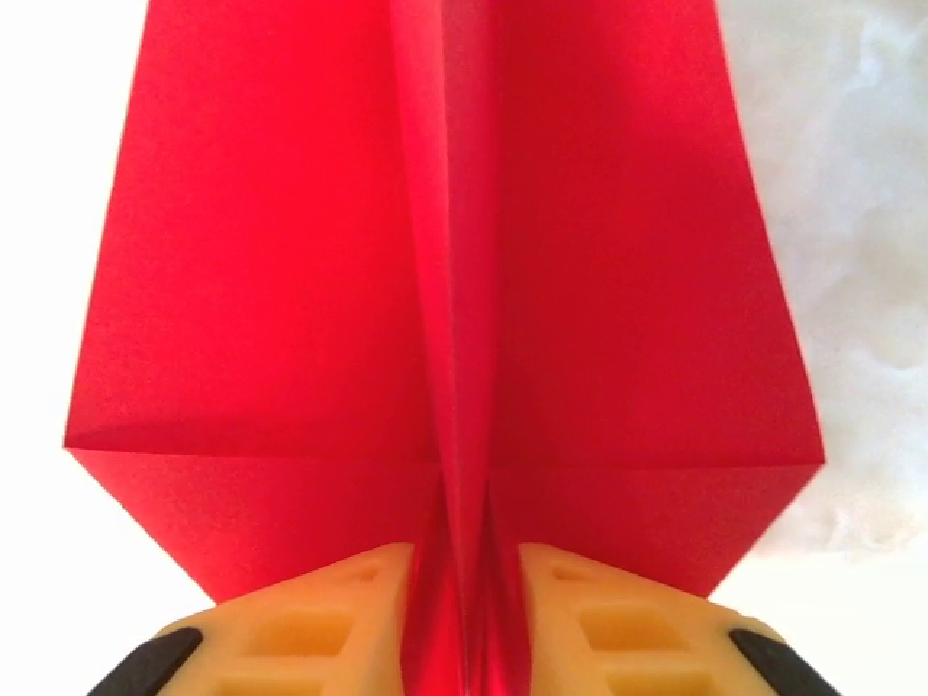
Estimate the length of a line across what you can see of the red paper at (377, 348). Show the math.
Physical size ≈ 11.3 cm
Endpoints: (83, 348), (796, 348)
Apparent size = 796 - 83 = 713 px
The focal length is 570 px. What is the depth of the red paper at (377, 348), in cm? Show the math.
Distance from the camera = focal length · physical size / apparent size = 570 · 11.3 / 713 = 9.0 cm
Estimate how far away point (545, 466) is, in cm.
9.1
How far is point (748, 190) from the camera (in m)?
0.09
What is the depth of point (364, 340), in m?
0.09
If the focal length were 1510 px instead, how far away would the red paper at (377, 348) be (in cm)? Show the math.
Distance from the camera = focal length · physical size / apparent size = 1510 · 11.3 / 713 = 23.9 cm
